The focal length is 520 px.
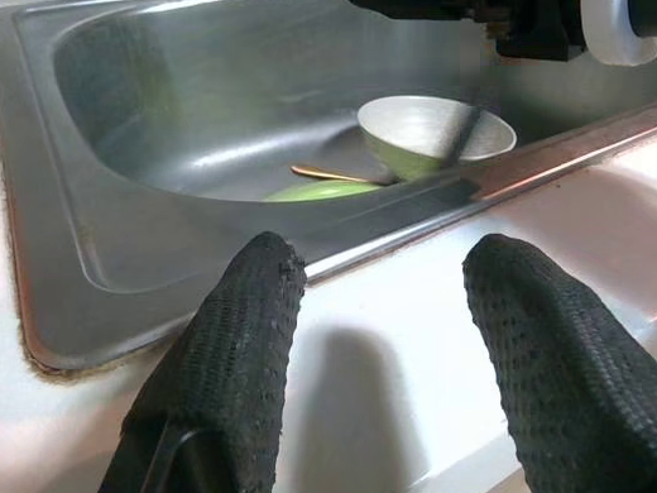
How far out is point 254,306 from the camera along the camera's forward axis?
7.9cm

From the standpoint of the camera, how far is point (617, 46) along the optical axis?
0.475ft

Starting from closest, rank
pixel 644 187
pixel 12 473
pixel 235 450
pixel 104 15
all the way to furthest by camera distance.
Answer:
1. pixel 235 450
2. pixel 12 473
3. pixel 644 187
4. pixel 104 15

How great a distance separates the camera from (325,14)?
536mm

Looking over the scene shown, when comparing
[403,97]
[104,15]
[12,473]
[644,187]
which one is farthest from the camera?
[403,97]

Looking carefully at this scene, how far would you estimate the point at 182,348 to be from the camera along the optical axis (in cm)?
7.1

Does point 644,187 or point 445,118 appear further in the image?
point 445,118

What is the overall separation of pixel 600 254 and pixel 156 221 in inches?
6.26

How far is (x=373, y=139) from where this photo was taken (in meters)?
0.487

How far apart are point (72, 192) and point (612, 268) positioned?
204 millimetres

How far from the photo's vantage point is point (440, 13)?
0.188 metres

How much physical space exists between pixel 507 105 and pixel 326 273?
1.603 ft

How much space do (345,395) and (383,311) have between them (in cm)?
3.0

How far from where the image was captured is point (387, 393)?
0.133 meters

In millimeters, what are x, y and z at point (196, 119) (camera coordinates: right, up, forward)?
(-133, 128, 511)

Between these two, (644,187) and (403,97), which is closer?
(644,187)

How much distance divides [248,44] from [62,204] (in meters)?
0.363

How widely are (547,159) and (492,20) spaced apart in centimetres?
7.0

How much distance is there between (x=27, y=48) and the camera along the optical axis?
35.2cm

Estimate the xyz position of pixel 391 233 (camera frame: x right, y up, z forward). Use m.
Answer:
(0.022, 0.005, 0.176)

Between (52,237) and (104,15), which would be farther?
(104,15)

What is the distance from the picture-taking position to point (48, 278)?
161 millimetres

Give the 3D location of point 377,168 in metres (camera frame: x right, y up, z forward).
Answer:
(0.053, 0.084, 0.550)
